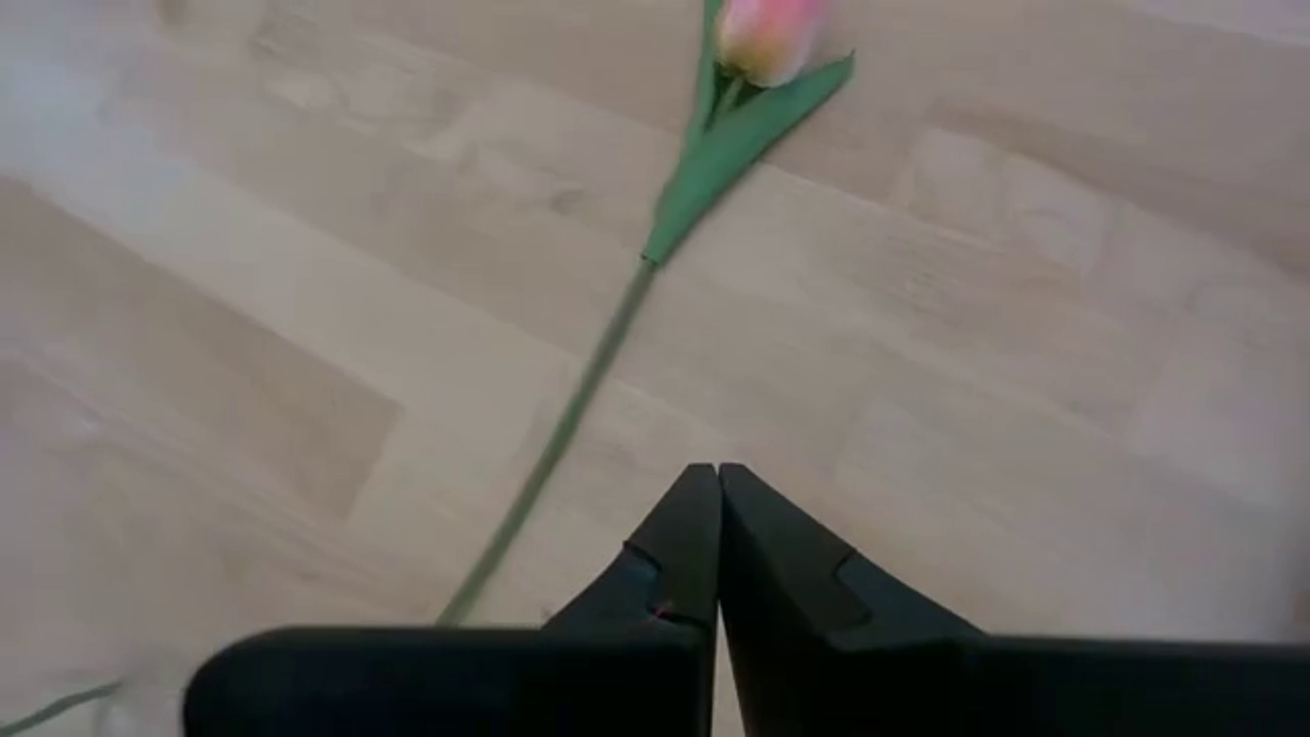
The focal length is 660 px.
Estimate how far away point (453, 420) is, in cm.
24.6
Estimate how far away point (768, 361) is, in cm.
22.3
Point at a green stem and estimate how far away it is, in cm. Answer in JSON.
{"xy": [617, 330], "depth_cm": 23.9}
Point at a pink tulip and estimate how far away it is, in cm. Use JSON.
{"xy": [766, 29], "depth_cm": 21.6}
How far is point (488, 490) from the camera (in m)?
0.236
